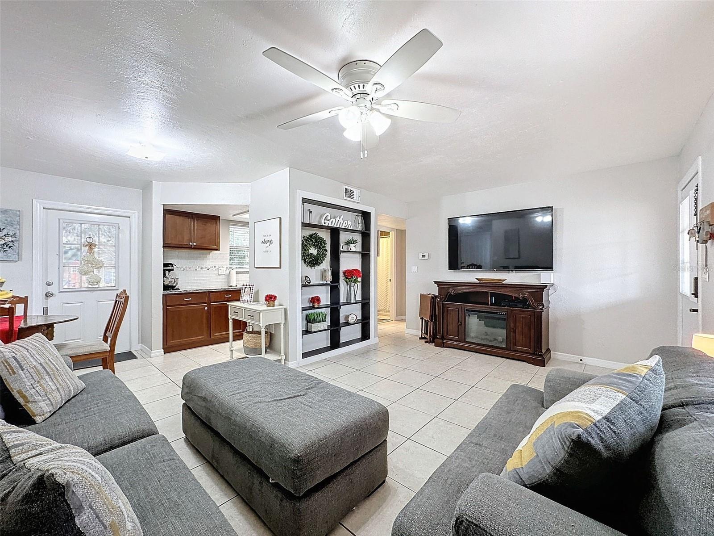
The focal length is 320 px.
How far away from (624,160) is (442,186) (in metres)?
2.12

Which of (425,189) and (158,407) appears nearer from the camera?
(158,407)

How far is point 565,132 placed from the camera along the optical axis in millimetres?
2836

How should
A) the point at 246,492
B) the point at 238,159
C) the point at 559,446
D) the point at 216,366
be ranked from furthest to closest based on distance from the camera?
1. the point at 238,159
2. the point at 216,366
3. the point at 246,492
4. the point at 559,446

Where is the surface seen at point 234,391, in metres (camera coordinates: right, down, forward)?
(-0.71, 0.71, 1.84)

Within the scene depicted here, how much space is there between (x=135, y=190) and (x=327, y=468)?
4934mm

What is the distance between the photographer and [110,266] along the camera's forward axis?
14.6 feet

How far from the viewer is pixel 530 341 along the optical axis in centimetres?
407

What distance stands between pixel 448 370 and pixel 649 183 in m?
3.19

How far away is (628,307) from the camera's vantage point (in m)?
3.79

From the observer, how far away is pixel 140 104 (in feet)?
7.54

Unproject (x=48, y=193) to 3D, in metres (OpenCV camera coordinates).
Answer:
(-3.84, -0.92, 3.94)

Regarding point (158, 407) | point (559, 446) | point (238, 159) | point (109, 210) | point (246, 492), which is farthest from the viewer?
point (109, 210)

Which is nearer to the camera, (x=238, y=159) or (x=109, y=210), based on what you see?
(x=238, y=159)

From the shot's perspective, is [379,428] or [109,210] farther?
[109,210]

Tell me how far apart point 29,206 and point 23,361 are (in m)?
3.32

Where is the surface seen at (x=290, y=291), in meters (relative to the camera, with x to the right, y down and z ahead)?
(-0.82, 0.28, 3.90)

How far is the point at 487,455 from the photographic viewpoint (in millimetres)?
1277

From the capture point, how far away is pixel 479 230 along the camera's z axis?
16.0 feet

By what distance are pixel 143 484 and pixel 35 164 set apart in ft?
13.9

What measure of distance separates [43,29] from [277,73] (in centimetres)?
115

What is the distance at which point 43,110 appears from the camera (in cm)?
237

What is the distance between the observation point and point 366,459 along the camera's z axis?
161 centimetres
